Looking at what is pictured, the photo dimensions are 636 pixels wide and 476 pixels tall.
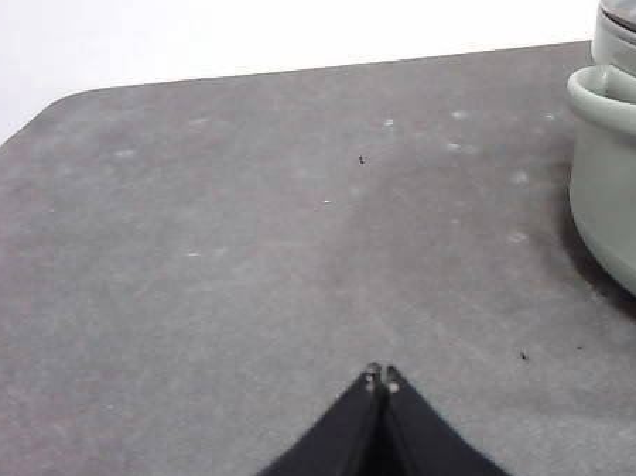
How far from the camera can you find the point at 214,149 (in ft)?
1.865

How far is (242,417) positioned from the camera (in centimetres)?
28.8

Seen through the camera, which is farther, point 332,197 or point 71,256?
point 332,197

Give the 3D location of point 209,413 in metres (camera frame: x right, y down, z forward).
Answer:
(-0.048, 0.079, 0.293)

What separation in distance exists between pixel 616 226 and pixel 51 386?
28.2cm

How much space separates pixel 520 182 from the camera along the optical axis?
0.445m

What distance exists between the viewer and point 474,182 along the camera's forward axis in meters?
0.454

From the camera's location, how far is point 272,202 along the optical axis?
0.465 m

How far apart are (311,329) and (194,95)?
0.443 m

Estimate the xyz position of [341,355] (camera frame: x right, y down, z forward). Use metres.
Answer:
(0.011, 0.058, 0.314)

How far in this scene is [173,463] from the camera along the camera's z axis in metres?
0.272

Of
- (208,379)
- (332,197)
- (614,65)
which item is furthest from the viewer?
(332,197)

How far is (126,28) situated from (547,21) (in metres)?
0.474

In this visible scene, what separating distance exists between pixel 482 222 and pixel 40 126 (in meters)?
0.480

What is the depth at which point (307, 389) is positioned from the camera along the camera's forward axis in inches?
11.72

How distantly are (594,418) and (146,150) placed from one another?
447 mm

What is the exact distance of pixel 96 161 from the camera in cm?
57.3

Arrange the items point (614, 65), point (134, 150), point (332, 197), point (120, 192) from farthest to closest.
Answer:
point (134, 150)
point (120, 192)
point (332, 197)
point (614, 65)

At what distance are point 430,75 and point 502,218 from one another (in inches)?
12.33

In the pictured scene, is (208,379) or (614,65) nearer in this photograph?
(614,65)

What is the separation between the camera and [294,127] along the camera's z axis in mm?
591

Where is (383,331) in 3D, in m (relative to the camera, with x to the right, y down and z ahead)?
(0.034, 0.048, 0.326)
